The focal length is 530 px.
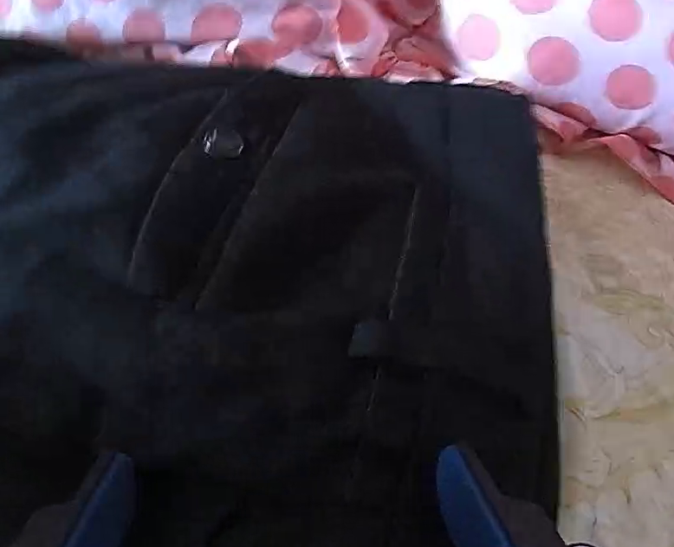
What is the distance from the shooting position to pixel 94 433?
0.359ft

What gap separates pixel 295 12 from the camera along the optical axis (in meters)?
0.269

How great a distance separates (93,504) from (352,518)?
51 mm

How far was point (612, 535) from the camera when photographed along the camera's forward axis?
0.124 meters

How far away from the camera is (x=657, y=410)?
15.5cm

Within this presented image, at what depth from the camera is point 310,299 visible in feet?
0.450

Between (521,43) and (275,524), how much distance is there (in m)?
0.255

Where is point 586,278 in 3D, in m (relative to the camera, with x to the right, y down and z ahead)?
(0.098, 0.000, 0.194)

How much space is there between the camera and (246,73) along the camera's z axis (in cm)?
21.5

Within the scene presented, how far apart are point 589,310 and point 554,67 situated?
0.459 ft

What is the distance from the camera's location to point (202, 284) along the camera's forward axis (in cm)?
13.6

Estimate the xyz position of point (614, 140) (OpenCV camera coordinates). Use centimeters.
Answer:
(15.2, -7.4, 25.8)

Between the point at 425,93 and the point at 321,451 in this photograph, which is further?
the point at 425,93

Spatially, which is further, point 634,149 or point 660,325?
point 634,149

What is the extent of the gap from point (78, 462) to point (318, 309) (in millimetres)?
69

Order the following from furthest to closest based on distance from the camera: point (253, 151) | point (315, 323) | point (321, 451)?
point (253, 151) > point (315, 323) > point (321, 451)

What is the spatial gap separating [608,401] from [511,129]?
0.102m

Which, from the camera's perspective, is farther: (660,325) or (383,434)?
(660,325)

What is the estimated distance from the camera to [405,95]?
0.209 m

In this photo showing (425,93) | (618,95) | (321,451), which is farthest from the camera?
(618,95)

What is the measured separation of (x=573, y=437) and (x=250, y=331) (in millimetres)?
101

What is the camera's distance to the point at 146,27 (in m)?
0.272

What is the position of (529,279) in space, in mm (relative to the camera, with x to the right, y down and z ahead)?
(54, 1, 143)
